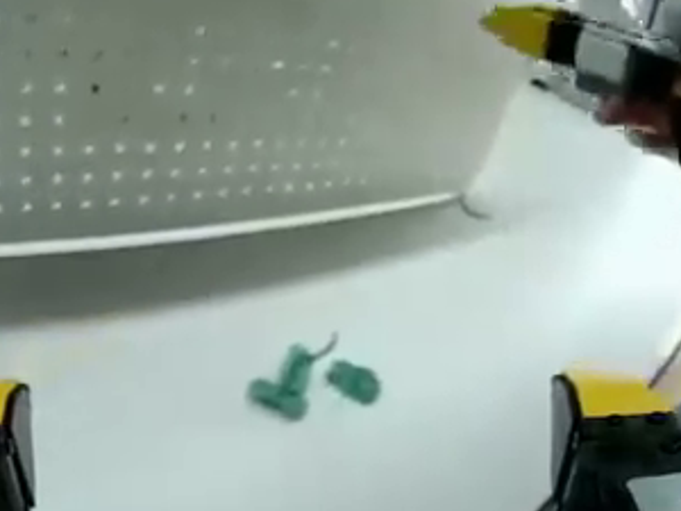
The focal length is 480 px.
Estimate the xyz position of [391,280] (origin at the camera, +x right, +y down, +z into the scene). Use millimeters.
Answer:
(53, 27, 502)

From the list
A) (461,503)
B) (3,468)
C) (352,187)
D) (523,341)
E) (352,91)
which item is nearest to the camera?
(3,468)

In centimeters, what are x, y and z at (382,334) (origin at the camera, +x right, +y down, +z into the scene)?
(3.8, 7.2, 43.2)

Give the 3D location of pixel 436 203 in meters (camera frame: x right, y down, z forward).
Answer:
(0.138, -0.071, 0.678)

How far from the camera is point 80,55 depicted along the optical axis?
275 millimetres

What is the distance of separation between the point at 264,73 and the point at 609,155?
1.302 metres

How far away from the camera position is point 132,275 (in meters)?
0.385

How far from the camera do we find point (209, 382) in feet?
1.092

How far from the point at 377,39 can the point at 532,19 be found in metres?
0.203

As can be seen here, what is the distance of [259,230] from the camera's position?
497 mm

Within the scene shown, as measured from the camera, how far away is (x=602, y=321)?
0.554 metres

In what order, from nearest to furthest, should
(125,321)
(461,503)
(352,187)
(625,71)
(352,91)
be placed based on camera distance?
(625,71) → (461,503) → (125,321) → (352,91) → (352,187)

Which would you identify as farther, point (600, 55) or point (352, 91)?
point (352, 91)

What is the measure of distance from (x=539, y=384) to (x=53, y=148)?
1.546ft

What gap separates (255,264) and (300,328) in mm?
85

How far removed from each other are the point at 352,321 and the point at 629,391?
34.5cm

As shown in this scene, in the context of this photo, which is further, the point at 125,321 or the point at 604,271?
the point at 604,271

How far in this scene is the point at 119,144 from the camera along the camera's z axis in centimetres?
34.0

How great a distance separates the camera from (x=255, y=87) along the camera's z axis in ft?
1.249

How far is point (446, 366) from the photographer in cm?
42.2

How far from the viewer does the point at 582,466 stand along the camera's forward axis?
3.02 inches

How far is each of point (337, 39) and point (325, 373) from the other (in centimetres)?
28.4
